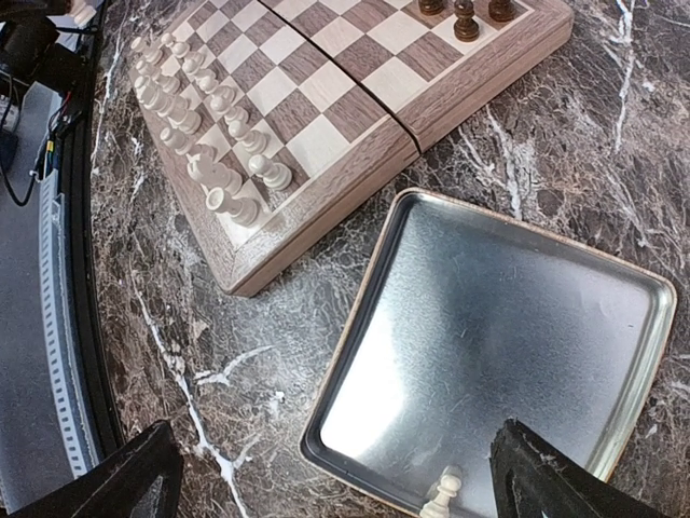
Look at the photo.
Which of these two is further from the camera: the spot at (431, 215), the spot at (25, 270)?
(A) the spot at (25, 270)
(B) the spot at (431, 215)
A
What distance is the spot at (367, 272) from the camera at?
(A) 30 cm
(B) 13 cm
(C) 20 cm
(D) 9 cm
C
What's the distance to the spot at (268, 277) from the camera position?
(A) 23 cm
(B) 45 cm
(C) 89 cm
A
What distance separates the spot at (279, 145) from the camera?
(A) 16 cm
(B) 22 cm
B
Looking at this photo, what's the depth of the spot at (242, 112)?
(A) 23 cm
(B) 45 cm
A
